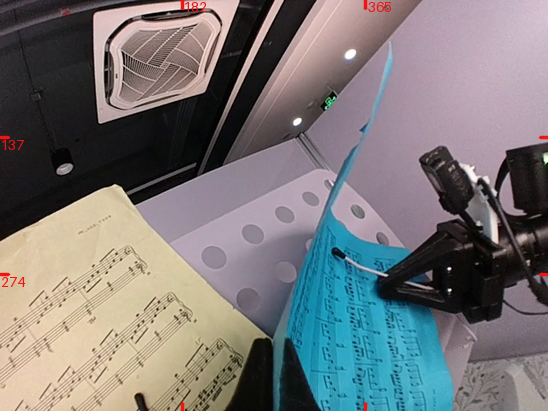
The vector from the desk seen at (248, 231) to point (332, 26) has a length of 2.725 m.
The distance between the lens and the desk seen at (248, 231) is 0.251 m.
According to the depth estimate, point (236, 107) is 2.899 m from the camera.
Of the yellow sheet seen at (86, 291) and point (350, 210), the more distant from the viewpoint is point (350, 210).
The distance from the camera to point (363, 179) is 0.849 m.
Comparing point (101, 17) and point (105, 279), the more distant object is point (101, 17).
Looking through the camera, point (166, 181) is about 3.376 m away.
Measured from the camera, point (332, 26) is 2.343 m away.
